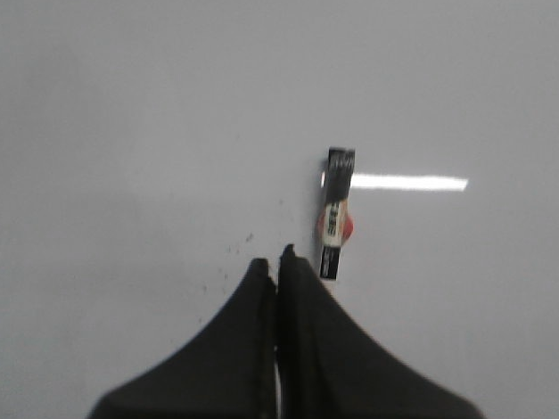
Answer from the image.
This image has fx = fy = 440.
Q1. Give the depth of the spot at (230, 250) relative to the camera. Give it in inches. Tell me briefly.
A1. About 15.0 in from the camera.

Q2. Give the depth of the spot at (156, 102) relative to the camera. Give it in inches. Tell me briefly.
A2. About 15.0 in from the camera.

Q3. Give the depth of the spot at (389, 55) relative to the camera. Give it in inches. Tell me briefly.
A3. About 14.6 in from the camera.

